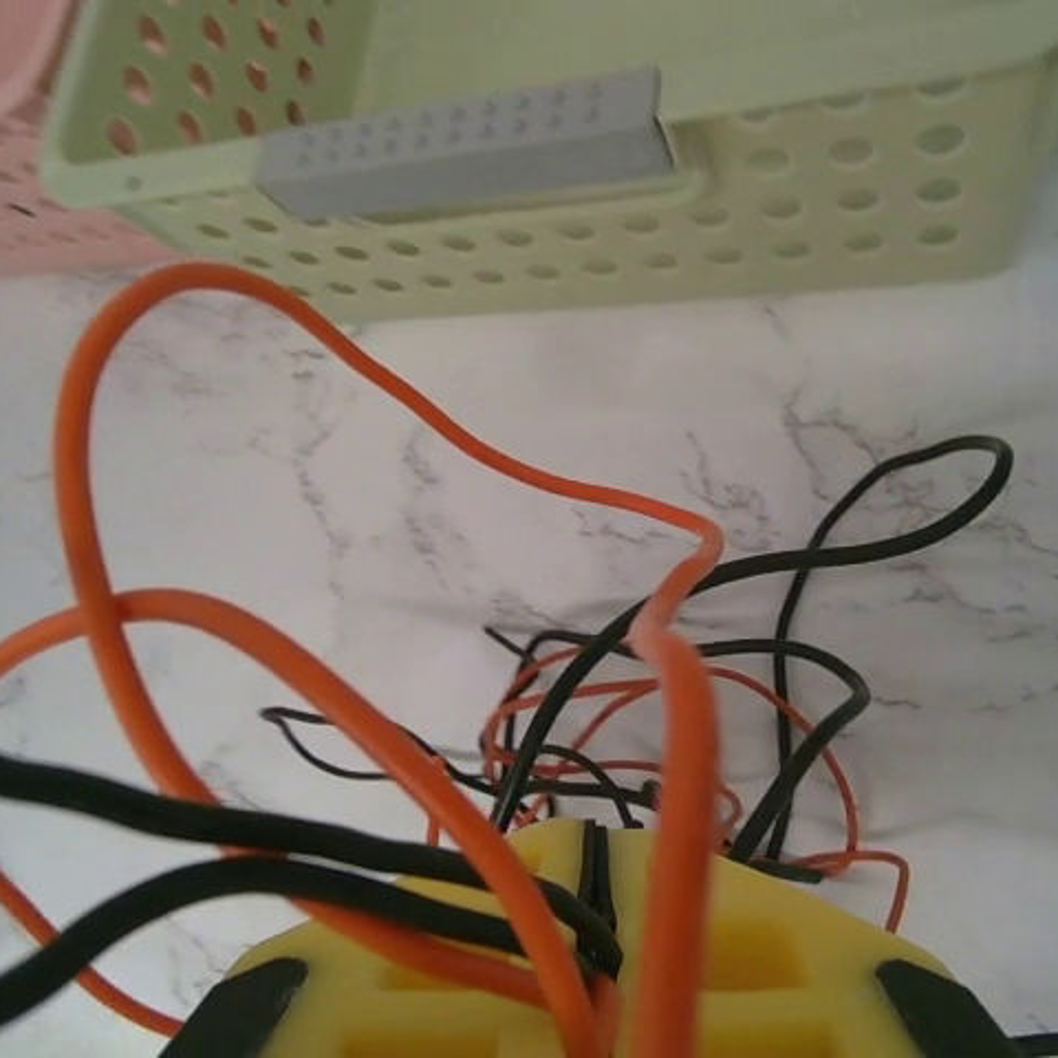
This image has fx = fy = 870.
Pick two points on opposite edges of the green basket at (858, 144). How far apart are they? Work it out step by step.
Physical size: about 20.1 cm
Opposite edges: (42, 160), (1037, 160)
Size in pixels = 1037 - 42 = 995 px
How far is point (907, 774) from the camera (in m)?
0.17
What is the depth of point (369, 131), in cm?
15.5
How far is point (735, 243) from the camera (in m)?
0.19
